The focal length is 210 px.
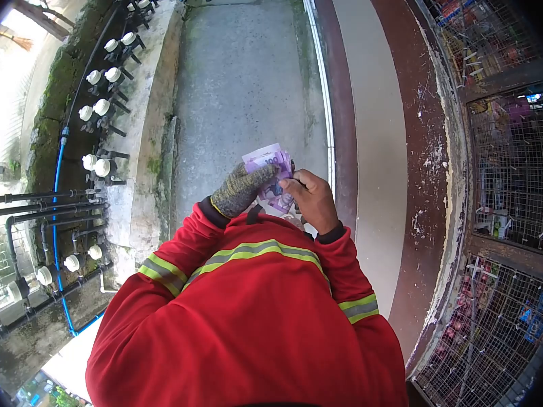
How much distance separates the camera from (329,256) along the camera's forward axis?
36.3 centimetres

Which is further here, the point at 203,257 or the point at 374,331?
the point at 203,257

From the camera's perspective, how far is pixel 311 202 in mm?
359

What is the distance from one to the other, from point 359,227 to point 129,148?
4.451ft

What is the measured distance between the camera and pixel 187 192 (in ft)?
4.434

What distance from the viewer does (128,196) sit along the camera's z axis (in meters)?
1.027

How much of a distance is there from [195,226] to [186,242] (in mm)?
38

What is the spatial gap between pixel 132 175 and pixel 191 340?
117.2 centimetres

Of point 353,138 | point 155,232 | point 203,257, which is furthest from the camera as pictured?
point 155,232

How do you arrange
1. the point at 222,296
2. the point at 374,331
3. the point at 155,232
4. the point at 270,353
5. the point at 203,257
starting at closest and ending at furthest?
the point at 270,353 < the point at 222,296 < the point at 374,331 < the point at 203,257 < the point at 155,232

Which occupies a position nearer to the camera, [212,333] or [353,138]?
[212,333]

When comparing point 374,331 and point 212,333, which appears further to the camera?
point 374,331

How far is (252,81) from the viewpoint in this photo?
1341 millimetres

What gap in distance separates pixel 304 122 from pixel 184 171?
35.09 inches

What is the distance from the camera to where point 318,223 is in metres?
0.357

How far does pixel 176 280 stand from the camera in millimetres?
347

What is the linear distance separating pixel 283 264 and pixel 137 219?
113.0 centimetres

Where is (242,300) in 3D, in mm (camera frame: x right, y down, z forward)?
(-35, 115, 229)

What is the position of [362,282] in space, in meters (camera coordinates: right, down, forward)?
(0.180, 0.153, 0.362)

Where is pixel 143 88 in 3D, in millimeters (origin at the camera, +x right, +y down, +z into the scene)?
(-817, -754, 1010)

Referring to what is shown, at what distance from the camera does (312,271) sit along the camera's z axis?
0.334m

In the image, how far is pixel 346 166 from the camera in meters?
1.092

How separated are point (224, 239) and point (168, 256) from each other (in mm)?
128
